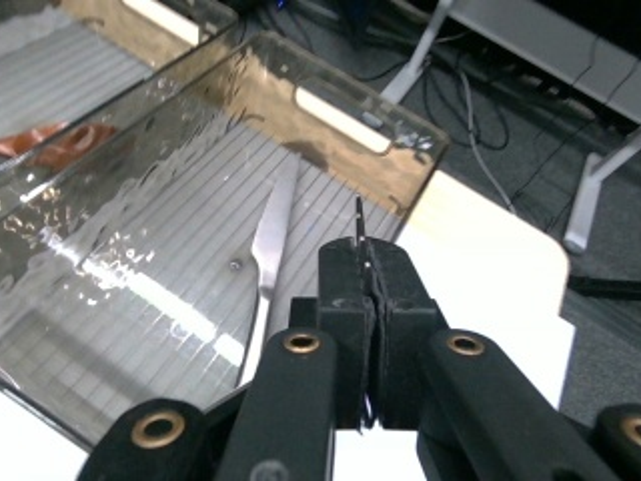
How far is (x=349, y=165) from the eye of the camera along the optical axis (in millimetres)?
341

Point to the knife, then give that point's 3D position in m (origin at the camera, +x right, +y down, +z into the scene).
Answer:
(269, 235), at (-0.035, -0.003, 0.300)

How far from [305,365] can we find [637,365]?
1.43m

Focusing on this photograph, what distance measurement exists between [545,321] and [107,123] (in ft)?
1.04

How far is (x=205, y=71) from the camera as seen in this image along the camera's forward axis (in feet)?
0.94

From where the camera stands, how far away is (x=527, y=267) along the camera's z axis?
34.6 centimetres

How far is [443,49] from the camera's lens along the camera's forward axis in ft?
5.61

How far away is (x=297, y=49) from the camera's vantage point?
0.30 meters

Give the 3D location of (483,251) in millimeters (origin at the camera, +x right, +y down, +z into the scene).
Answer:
(127, 9, 342)

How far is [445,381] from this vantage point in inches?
2.48

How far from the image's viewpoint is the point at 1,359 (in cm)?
22.4

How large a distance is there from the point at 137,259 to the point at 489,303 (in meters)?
0.24

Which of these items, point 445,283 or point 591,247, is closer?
point 445,283

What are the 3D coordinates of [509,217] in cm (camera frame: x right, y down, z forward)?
(16.1, -2.0, 37.2)

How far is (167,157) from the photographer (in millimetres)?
290

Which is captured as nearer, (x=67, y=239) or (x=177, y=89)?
(x=67, y=239)

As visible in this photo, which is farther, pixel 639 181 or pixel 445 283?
pixel 639 181

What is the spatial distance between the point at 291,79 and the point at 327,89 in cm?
2.9
